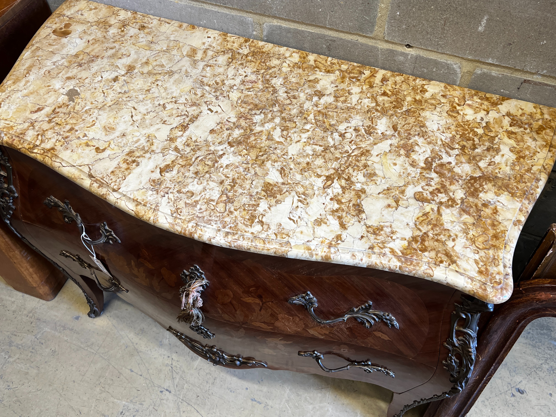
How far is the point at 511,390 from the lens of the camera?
119 centimetres

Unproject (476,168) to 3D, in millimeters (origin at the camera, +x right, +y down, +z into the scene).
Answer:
(337, -68, 678)

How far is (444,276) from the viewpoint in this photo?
0.56 meters

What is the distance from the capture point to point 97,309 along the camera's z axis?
1.31 meters

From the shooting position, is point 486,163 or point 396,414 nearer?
point 486,163

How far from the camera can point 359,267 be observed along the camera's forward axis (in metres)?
0.63

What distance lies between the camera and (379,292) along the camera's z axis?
0.66 meters

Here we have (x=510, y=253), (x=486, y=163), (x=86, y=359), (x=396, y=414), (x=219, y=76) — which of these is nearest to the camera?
(x=510, y=253)

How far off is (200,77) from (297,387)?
93 centimetres

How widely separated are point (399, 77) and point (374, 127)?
0.17m

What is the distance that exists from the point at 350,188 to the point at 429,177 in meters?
0.14

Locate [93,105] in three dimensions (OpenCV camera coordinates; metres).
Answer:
(-0.36, -0.20, 0.78)

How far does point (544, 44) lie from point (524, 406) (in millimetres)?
1000

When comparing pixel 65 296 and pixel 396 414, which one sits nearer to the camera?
pixel 396 414

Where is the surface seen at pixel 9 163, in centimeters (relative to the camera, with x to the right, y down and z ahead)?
(-55, -9, 82)

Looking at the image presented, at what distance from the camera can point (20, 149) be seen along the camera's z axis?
0.72 metres

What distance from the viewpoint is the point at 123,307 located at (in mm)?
1382

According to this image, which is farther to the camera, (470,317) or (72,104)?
(72,104)

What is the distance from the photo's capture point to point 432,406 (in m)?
1.03

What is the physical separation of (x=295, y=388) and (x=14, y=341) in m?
0.91

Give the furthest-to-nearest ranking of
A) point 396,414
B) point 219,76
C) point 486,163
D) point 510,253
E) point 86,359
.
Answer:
point 86,359, point 396,414, point 219,76, point 486,163, point 510,253

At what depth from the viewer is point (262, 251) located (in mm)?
605

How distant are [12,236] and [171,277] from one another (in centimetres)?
66
